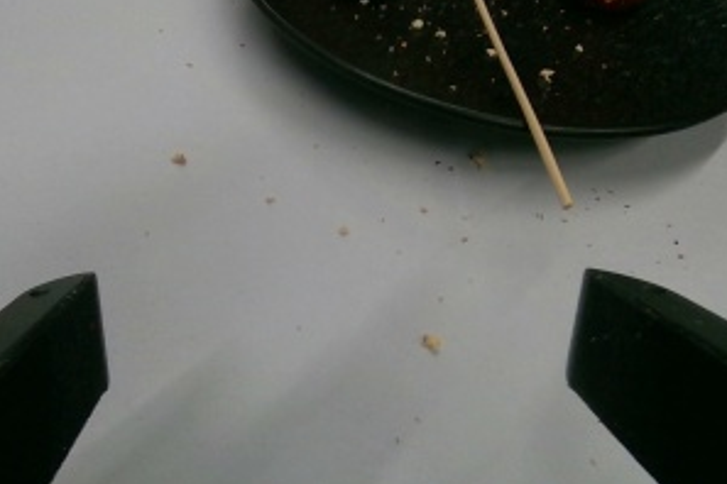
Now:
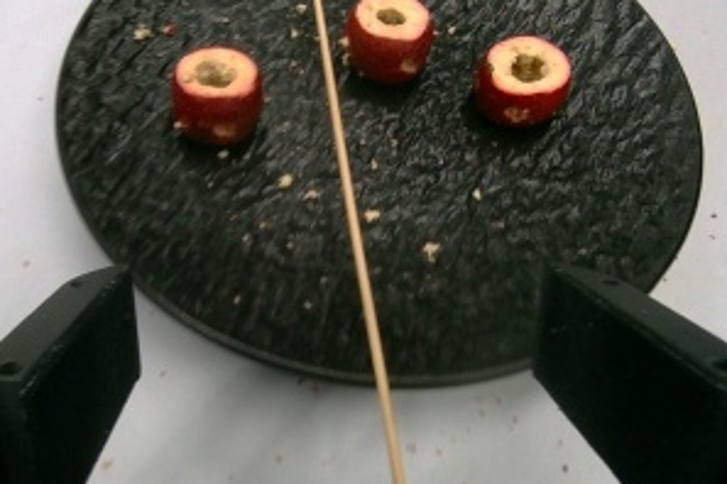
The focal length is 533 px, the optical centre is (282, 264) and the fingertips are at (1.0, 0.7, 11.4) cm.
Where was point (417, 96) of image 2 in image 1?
out of view
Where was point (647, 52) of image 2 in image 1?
out of view
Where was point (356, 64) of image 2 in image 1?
out of view
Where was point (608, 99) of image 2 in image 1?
out of view
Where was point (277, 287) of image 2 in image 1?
[424, 76]
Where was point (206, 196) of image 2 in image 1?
[354, 22]
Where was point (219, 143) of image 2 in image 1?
out of view
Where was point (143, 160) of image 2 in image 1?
out of view
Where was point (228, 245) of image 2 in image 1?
[378, 50]
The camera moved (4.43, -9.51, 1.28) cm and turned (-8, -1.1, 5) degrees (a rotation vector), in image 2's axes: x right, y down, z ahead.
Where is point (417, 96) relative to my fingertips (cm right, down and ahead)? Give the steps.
Same point in image 1: out of view, so can't triangulate
Estimated depth ≈ 18.9 cm
Right of the camera = (x - centre x) * depth / focal length = (417 - 282) * 18.9 / 533 = 4.8 cm
Down from the camera = (y - centre y) * depth / focal length = (96 - 264) * 18.9 / 533 = -6.0 cm
From the fingertips = (right, down, depth) - fingertips = (4.8, -6.0, 18.9) - (1.0, 0.7, 11.4) = (3.8, -6.7, 7.5) cm
Is that point where the fingertips would close? no
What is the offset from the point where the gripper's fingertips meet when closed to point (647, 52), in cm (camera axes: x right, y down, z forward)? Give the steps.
Same point in image 1: out of view, so can't triangulate
Estimated depth ≈ 18.3 cm
Right of the camera ≈ 12.7 cm
Down from the camera ≈ -7.4 cm
From the fingertips = (right, down, depth) - fingertips = (12.7, -7.4, 18.3) - (1.0, 0.7, 11.4) = (11.7, -8.1, 6.9) cm
Is that point where the fingertips would close? no
